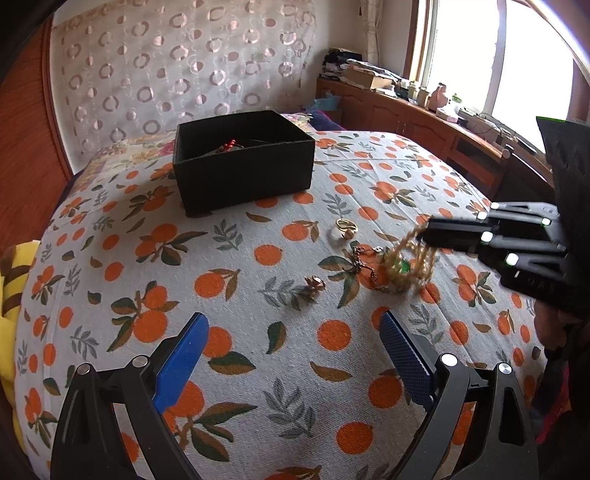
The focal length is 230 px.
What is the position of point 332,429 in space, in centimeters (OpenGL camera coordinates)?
(2.0, -9.5, -9.3)

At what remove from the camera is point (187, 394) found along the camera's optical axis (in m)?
0.098

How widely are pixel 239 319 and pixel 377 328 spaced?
0.088 meters

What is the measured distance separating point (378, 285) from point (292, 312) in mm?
66

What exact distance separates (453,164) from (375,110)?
2.316 ft

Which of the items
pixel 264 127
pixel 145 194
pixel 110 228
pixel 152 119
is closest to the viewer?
pixel 110 228

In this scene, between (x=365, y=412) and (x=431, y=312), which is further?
(x=431, y=312)

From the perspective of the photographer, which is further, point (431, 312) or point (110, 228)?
point (110, 228)

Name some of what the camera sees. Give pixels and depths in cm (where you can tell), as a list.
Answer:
- gold ring [346, 225]
- wooden cabinet [423, 125]: 107.7 cm
- black open box [243, 160]: 17.3 cm
- thin chain [363, 258]
- pearl bead necklace [405, 266]
- small brooch [315, 283]: 14.4 cm

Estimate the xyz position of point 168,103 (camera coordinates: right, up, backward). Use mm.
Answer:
(-1067, 1244, -1389)

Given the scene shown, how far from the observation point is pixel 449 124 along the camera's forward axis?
0.939 m

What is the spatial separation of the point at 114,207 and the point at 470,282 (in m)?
0.386

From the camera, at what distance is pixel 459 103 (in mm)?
1002

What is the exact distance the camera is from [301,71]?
5.383 ft

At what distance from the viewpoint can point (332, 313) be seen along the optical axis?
14.1 cm

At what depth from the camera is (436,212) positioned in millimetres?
228

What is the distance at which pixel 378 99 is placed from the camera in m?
1.299

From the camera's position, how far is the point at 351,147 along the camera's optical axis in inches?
12.75
